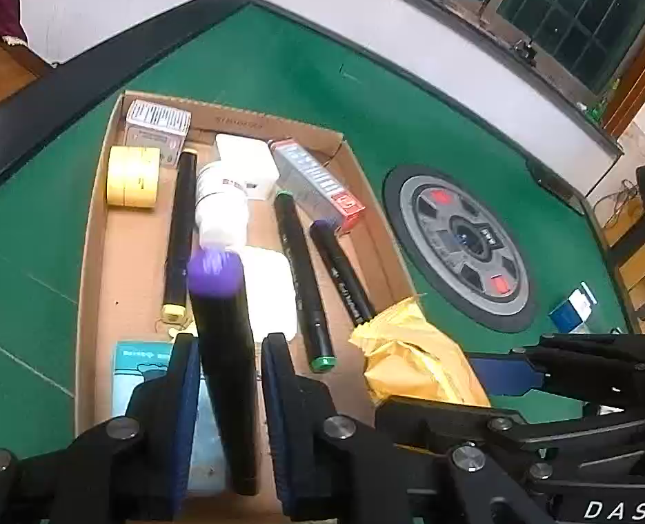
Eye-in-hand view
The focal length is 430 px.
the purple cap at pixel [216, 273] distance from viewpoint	10 centimeters
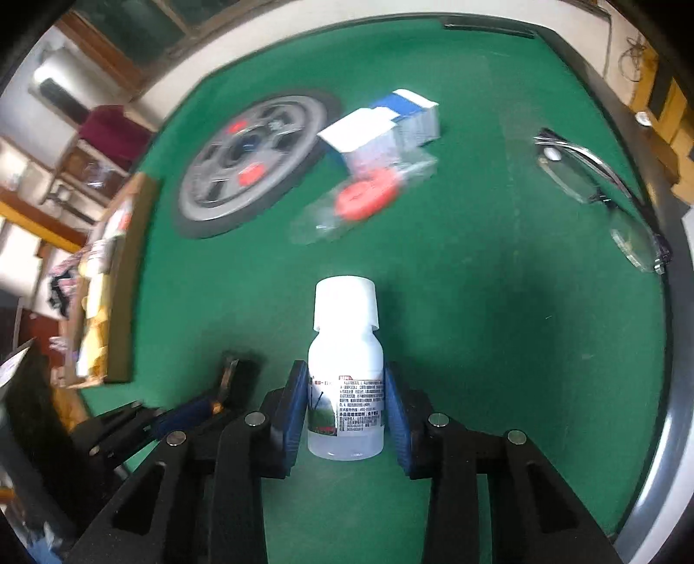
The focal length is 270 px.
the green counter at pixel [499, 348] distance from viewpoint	12 centimeters
